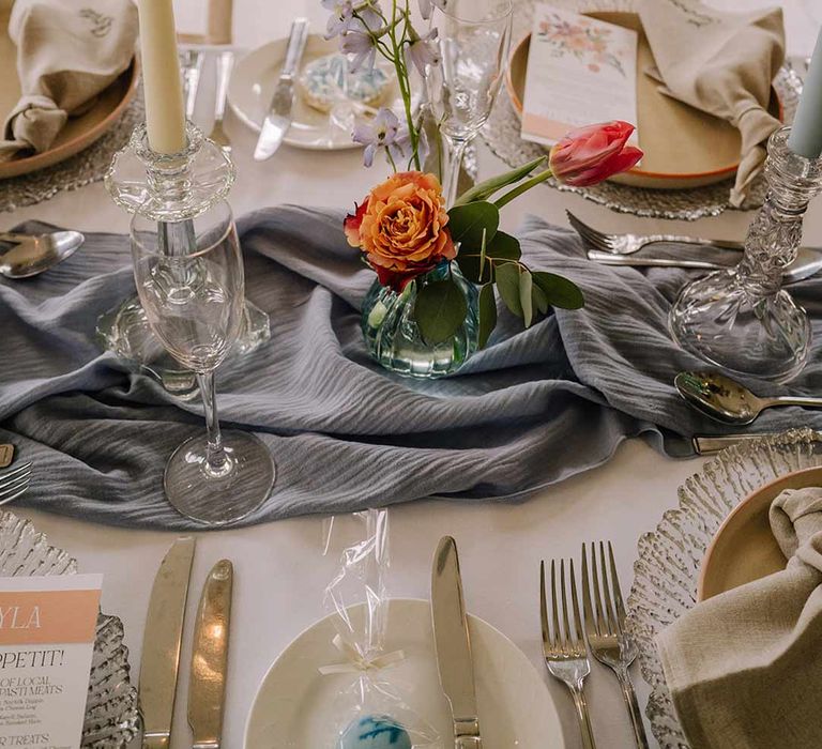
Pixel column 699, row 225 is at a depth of 1074 mm.
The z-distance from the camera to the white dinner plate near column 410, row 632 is 797 mm.
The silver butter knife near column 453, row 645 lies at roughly 783 mm from the camera.
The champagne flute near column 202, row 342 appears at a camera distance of 823 mm.
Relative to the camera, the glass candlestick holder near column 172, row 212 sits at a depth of 775 mm.
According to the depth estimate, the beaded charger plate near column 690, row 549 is 830 mm from the camera.
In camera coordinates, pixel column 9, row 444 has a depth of 887 mm.
